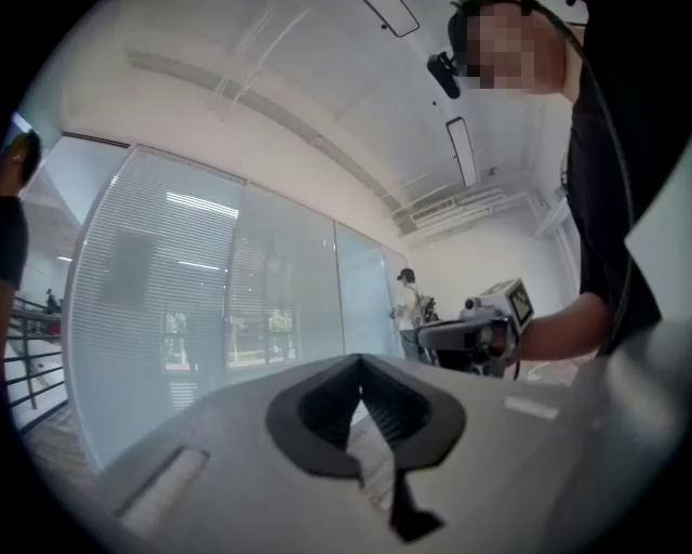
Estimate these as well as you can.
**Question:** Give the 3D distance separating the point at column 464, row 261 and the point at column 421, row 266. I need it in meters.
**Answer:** Best guess: 0.864 m.

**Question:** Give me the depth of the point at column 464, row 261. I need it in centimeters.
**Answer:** The point at column 464, row 261 sits about 269.1 cm away.

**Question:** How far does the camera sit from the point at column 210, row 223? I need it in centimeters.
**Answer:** Its depth is about 90.9 cm.

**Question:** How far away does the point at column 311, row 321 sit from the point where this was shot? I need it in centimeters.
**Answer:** The depth is 131.5 cm.

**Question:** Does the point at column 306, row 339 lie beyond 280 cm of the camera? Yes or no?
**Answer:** no

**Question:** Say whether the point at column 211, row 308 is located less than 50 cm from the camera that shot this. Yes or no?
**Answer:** no

